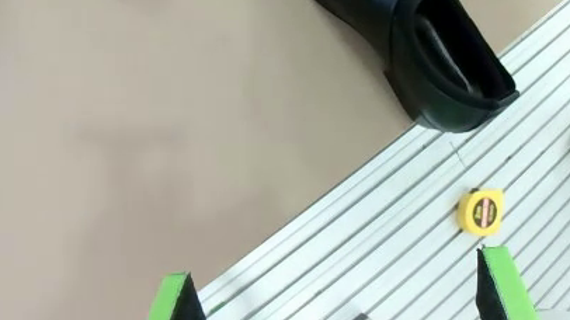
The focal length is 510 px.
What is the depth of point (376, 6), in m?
0.364
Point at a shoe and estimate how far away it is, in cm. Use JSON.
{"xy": [451, 84], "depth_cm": 37.5}
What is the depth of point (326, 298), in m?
0.573
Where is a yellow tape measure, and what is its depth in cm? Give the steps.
Position in the image: (479, 211)
Opposite edges: (480, 190), (480, 235)
Size in pixels = 235 - 190 = 45 px
Physical size ≈ 5.7 cm
Depth = focal length * physical size / size in pixels = 510 * 5.7 / 45 = 64.6 cm
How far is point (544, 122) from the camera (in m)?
0.687
